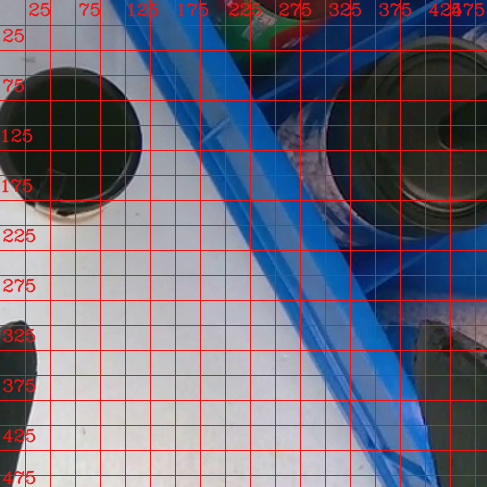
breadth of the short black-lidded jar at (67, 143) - 4 centimetres
